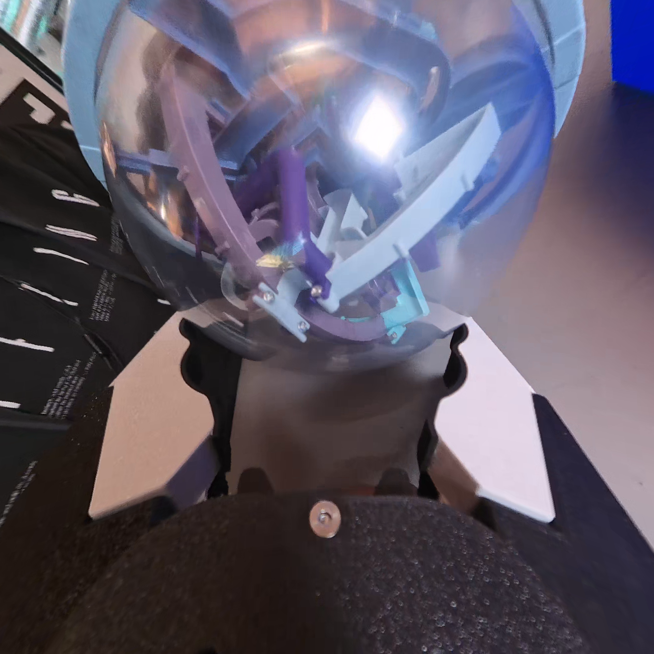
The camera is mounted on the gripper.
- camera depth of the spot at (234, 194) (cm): 7.9
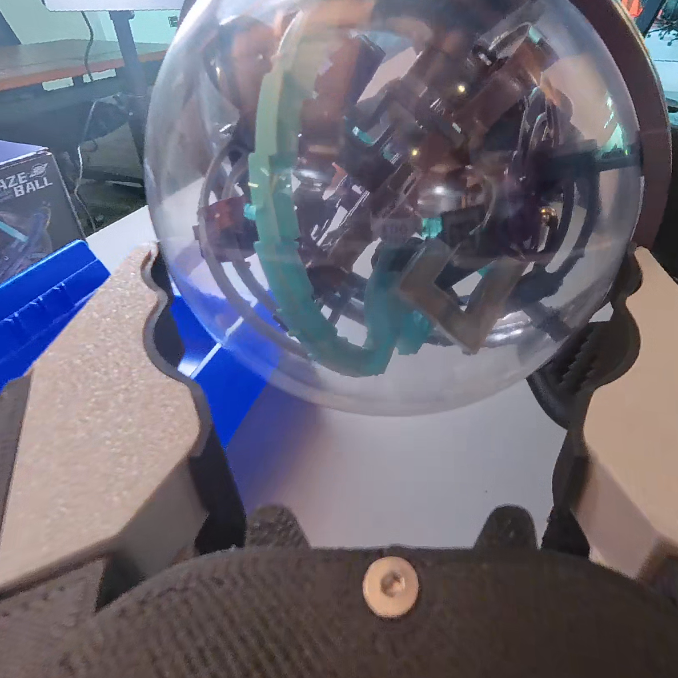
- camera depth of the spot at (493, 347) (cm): 12.0
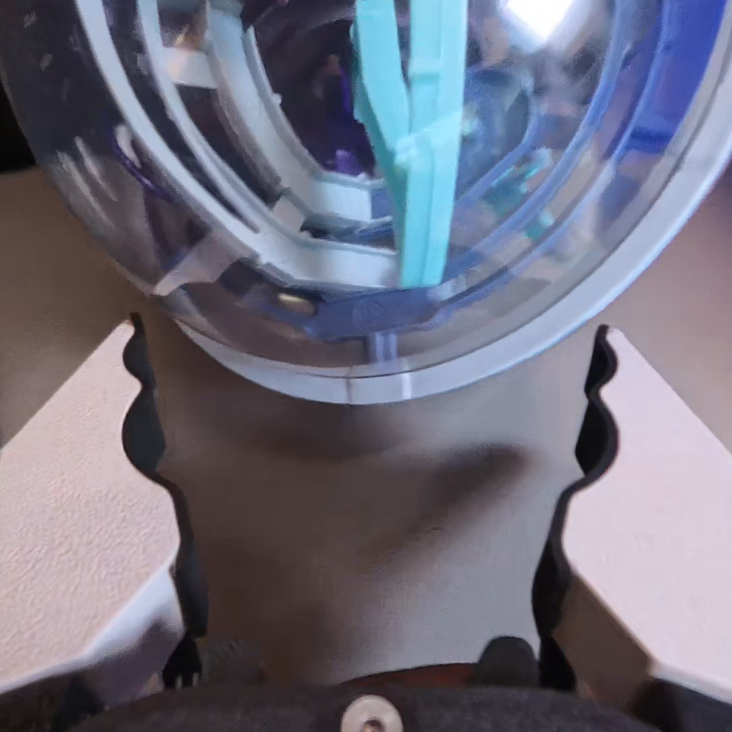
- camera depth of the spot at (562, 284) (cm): 10.5
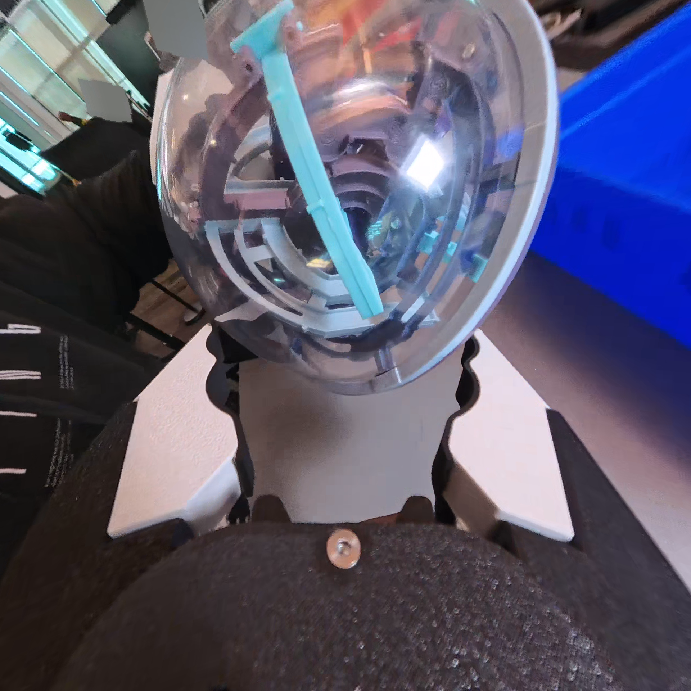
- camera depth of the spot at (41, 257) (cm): 33.7
